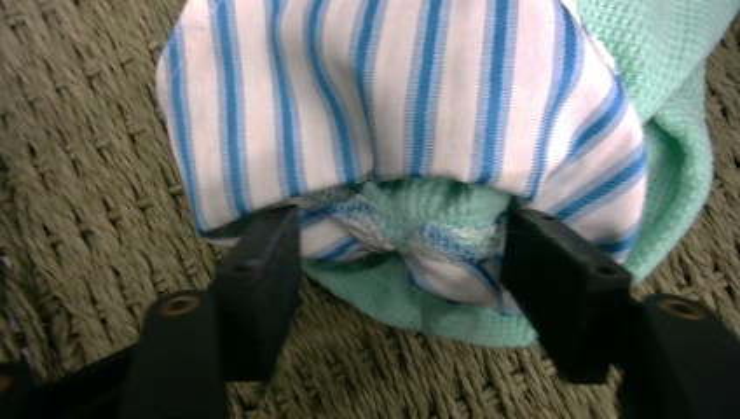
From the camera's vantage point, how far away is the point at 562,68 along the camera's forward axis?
70 mm

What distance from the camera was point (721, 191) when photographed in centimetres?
12.9

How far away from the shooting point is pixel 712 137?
0.424 ft

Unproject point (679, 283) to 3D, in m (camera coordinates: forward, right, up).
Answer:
(0.128, 0.105, -0.025)

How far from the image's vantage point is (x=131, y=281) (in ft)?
0.407

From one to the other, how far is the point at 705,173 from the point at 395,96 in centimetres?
9.0

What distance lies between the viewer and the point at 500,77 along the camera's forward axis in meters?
0.069

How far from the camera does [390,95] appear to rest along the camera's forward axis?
0.235 ft

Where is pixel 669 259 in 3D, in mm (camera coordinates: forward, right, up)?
(128, 102, -17)

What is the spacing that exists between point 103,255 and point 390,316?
0.317 feet

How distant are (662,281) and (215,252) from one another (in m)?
0.150

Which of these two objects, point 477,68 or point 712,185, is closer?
point 477,68

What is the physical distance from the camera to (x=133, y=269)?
0.124 metres

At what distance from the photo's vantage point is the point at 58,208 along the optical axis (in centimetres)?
12.5

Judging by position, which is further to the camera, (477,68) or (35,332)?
(35,332)

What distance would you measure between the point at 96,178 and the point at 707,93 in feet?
0.693

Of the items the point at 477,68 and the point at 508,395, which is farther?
the point at 508,395

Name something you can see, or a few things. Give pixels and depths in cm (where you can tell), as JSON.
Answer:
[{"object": "striped cloth", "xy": [393, 96], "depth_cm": 7.2}, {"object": "basket", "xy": [79, 175], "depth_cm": 12.6}, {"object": "green cloth", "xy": [671, 131]}]
